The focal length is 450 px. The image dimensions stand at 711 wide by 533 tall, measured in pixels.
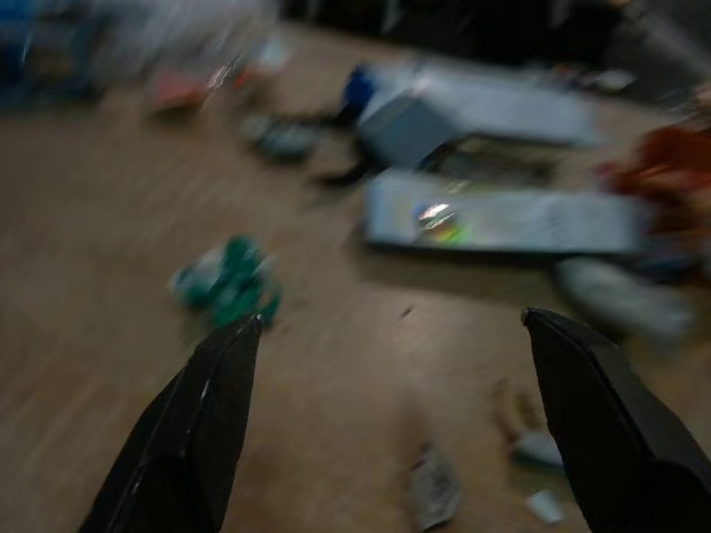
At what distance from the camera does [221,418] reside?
81 millimetres

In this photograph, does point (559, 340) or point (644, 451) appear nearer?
point (644, 451)

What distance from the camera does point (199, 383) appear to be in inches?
3.07

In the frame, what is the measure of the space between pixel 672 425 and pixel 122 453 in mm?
84

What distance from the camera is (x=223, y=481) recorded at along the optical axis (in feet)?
0.265

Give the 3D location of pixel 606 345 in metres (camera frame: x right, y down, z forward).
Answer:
(0.046, 0.015, 0.085)

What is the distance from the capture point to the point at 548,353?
0.321 ft

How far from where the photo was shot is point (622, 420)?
71 millimetres

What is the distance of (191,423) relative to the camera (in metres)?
0.070

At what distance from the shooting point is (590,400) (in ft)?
0.261

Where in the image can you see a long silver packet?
[499,218]

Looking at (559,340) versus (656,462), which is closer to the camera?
(656,462)

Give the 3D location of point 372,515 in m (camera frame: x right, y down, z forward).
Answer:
(0.006, 0.084, 0.154)

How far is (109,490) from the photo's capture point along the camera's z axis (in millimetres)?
64

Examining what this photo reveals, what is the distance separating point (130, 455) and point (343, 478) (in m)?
0.110
